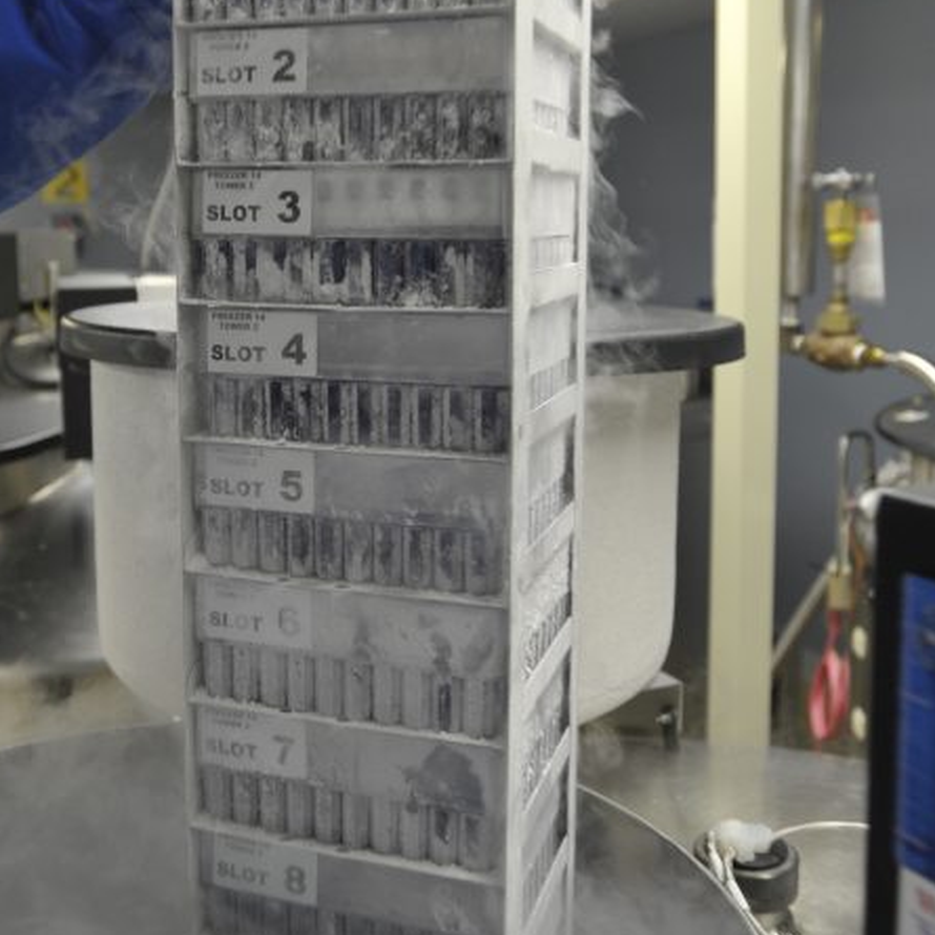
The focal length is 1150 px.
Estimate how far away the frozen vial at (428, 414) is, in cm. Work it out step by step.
Edges: (430, 387), (430, 450)
True size ≈ 2.6 cm
Apparent size = 450 − 387 = 63 px
Distance = focal length × true size ÷ apparent size = 1150 × 2.6 ÷ 63 = 47.5 cm
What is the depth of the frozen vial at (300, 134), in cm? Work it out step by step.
Edges: (297, 97), (297, 163)
True size ≈ 2.7 cm
Apparent size = 163 − 97 = 66 px
Distance = focal length × true size ÷ apparent size = 1150 × 2.7 ÷ 66 = 47.0 cm
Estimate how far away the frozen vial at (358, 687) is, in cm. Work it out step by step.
Edges: (359, 659), (359, 723)
True size ≈ 2.7 cm
Apparent size = 723 − 659 = 64 px
Distance = focal length × true size ÷ apparent size = 1150 × 2.7 ÷ 64 = 48.5 cm
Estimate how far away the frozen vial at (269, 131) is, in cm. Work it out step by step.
Edges: (270, 98), (269, 163)
True size ≈ 2.7 cm
Apparent size = √((270 − 269)² + (163 − 98)²) = 65 px
Distance = focal length × true size ÷ apparent size = 1150 × 2.7 ÷ 65 = 47.8 cm
